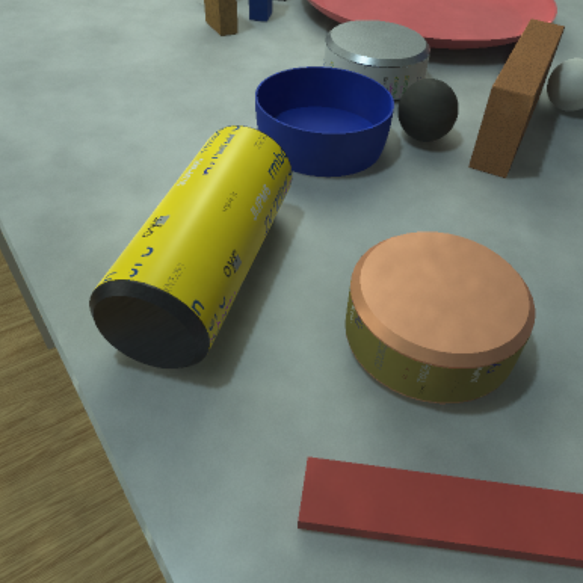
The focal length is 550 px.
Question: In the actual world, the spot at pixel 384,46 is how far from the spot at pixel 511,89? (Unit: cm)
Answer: 13.5 cm

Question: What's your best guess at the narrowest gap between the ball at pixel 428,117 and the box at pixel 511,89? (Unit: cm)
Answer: 2.0 cm

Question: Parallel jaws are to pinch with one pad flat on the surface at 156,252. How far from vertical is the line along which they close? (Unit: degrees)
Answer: 3 deg

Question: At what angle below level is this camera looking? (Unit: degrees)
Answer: 46 deg

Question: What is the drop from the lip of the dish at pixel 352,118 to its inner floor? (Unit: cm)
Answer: 2.9 cm

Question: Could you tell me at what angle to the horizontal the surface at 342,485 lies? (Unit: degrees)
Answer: 0 deg

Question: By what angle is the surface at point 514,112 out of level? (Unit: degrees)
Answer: 90 deg

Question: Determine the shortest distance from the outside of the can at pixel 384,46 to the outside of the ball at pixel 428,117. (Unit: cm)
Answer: 2.9 cm

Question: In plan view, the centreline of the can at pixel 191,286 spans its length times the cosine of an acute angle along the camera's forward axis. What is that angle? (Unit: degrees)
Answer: 15 deg

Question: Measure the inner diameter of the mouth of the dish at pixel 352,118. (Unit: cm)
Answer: 9.1 cm

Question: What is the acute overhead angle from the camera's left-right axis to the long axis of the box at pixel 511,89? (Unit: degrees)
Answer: 63 deg

